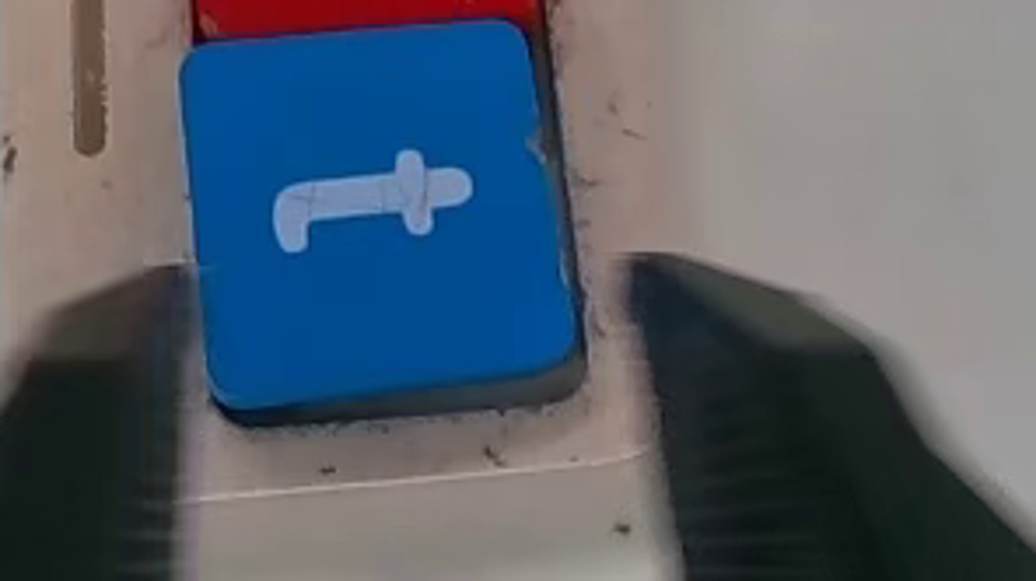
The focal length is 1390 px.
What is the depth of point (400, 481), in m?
0.120
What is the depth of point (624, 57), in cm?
12.9
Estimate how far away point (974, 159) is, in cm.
13.6
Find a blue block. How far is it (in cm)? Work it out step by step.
Pixel: (372, 166)
Opposite edges: (362, 32), (398, 409)
Span in pixels = sqrt((398 - 362)^2 + (409 - 32)^2) = 379 px
Real span: about 3.2 cm
Depth = focal length * real span / span in pixels = 1390 * 3.2 / 379 = 11.7 cm
